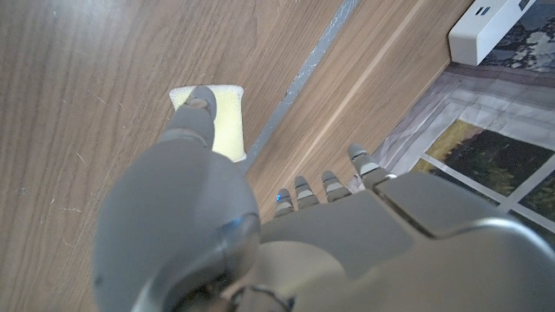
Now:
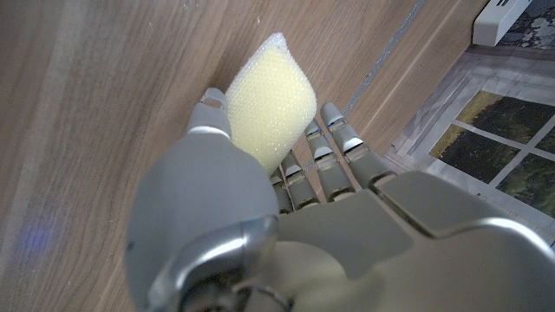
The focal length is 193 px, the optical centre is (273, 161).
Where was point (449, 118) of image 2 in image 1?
[419, 150]
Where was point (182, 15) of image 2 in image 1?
out of view
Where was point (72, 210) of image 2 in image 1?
out of view
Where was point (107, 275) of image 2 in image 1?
out of view
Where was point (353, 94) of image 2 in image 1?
[269, 115]
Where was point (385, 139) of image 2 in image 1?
[342, 169]
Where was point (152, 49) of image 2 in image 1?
out of view
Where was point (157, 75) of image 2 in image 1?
out of view
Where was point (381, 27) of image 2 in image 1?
[292, 33]
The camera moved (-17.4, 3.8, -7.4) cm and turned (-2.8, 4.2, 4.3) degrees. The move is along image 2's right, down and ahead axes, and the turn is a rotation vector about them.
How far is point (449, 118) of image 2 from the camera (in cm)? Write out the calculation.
Same point in image 1: (419, 150)
Lens distortion: small
Without the rotation = (419, 150) rotated by (2.8, -4.2, -4.3) degrees = (397, 131)
Shift in x = 397 − 449 = -52 px
Pixels from centre = 397 − 273 = 124 px
Depth = (focal length × move right − pixels from centre × move ahead) / shift = (193 × (-17.4) − 124 × (-7.4)) / (-52) = (-3358.2 − (-917.6)) / (-52) = -2440.6 / (-52) = 46.9 cm
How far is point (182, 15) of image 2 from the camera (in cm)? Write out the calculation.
Same point in image 1: out of view, so can't triangulate
Estimated depth ≈ 17.4 cm
